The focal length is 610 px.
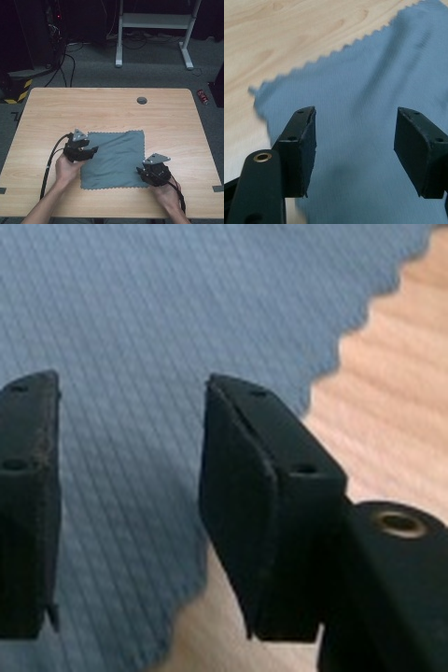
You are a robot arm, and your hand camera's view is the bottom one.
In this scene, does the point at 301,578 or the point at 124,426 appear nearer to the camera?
the point at 301,578

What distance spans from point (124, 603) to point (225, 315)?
0.212 ft

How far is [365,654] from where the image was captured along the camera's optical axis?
6.9cm

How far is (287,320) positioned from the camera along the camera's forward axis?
137 mm

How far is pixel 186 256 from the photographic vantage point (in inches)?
5.43

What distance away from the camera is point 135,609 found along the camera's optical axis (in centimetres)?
10.7

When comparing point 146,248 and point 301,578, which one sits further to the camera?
point 146,248

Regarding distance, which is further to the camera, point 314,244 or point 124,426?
point 314,244

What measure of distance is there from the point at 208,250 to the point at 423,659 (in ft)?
0.347

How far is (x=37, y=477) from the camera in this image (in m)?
0.069

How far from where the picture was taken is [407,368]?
0.140 m

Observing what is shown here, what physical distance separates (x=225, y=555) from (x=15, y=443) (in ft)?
0.115

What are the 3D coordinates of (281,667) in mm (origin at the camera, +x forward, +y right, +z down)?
(110, 9, 37)

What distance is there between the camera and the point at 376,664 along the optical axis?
0.219 ft

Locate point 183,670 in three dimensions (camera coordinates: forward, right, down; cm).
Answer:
(10.6, -0.7, 3.7)

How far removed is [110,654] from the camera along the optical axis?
104mm

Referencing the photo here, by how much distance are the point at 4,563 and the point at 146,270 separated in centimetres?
8.4

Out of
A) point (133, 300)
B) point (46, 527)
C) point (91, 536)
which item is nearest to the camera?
point (46, 527)

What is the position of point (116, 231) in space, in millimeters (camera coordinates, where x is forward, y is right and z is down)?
(136, -25, -50)

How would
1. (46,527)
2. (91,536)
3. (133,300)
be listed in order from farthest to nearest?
(133,300) → (91,536) → (46,527)

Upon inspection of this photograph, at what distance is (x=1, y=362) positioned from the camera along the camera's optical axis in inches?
4.63
